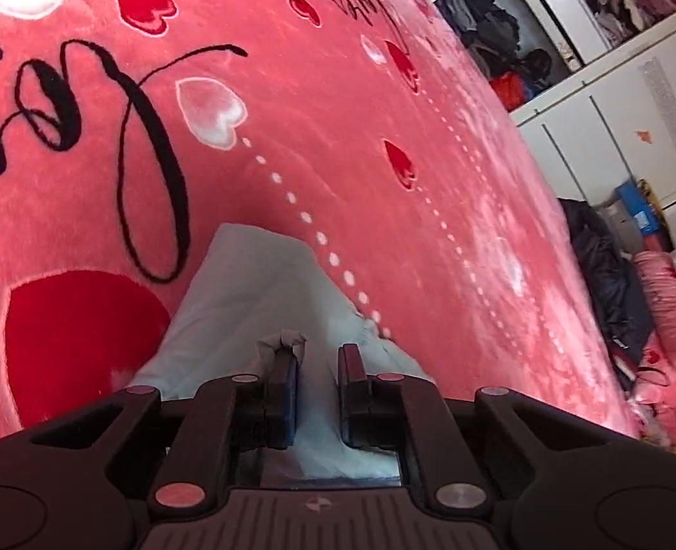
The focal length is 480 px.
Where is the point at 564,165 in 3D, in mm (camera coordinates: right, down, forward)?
(1147, -539, 2180)

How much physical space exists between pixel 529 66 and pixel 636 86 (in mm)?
565

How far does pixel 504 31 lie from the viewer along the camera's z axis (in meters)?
2.080

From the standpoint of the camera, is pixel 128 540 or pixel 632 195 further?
pixel 632 195

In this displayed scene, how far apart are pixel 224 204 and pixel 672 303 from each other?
1.340 meters

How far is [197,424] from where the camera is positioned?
0.272 feet

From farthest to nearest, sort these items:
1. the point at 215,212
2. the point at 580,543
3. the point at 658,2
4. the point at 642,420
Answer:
the point at 658,2
the point at 642,420
the point at 215,212
the point at 580,543

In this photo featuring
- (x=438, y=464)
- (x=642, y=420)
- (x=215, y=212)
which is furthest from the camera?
(x=642, y=420)

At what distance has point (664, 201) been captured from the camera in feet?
6.824

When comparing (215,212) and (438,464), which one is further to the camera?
(215,212)

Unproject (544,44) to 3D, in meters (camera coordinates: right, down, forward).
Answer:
(1.050, -1.145, 2.055)

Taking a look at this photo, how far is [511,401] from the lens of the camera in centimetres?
9.2

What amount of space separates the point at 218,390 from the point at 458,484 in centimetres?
5.5

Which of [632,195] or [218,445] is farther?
[632,195]

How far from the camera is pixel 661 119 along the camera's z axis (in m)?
1.870

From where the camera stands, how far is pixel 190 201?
202mm

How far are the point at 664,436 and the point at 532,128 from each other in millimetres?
1603

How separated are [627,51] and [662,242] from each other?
918 mm

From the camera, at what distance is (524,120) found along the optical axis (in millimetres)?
2128

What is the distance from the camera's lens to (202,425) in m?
0.083

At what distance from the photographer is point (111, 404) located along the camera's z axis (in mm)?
87

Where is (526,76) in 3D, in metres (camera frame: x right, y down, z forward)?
(0.959, -0.992, 2.143)

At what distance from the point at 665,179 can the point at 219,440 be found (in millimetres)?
2639
